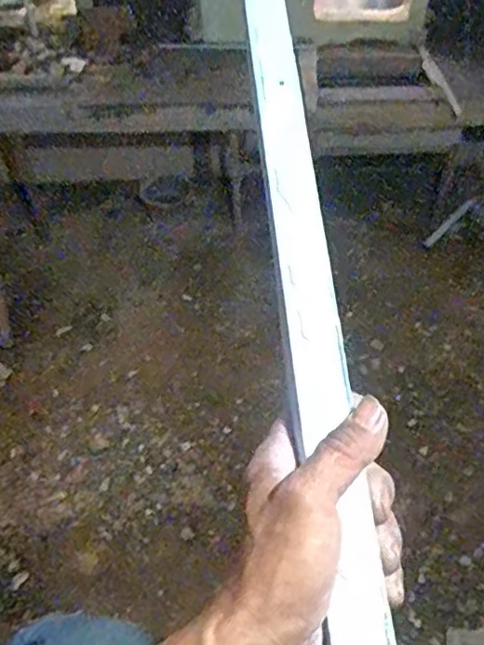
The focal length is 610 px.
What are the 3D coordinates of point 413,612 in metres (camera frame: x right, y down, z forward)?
(0.607, 1.023, 2.173)

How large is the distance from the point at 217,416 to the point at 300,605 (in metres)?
0.228

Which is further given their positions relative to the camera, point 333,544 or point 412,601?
point 412,601

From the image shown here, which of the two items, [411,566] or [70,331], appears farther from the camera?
[411,566]

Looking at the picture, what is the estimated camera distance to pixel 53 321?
38.4 cm

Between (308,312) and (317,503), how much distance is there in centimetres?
10.9

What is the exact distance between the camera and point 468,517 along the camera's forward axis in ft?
7.591

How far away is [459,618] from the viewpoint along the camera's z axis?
2.114 meters

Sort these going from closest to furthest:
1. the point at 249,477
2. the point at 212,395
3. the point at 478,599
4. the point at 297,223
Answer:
the point at 249,477, the point at 297,223, the point at 212,395, the point at 478,599

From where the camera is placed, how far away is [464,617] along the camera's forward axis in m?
2.095

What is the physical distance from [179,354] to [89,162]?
15.3 cm

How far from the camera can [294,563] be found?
0.894 feet

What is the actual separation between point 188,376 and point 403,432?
8.022ft

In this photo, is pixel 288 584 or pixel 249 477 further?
pixel 249 477

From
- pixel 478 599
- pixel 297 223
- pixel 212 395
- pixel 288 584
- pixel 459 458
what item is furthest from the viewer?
pixel 459 458

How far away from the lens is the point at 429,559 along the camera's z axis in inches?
89.52

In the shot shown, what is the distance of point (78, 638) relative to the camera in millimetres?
372

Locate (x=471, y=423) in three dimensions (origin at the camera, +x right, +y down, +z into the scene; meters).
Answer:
(1.015, 0.444, 2.682)

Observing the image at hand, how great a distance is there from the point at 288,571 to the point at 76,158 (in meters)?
0.264

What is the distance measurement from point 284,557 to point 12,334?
0.201m

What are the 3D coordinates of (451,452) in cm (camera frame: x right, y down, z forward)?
(89.8, 55.6, 260.0)

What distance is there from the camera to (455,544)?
7.453ft

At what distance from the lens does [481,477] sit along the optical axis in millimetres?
2416
